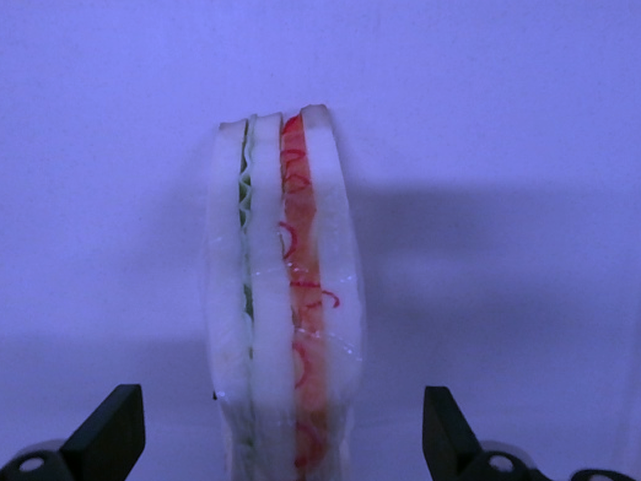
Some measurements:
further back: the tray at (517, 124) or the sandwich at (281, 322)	the tray
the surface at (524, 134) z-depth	20.6 centimeters
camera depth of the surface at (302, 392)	13.6 centimeters
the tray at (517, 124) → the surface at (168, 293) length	17.3 centimeters
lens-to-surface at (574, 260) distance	22.1 centimeters
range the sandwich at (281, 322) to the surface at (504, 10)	15.4 centimeters
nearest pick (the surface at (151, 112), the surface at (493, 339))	the surface at (151, 112)
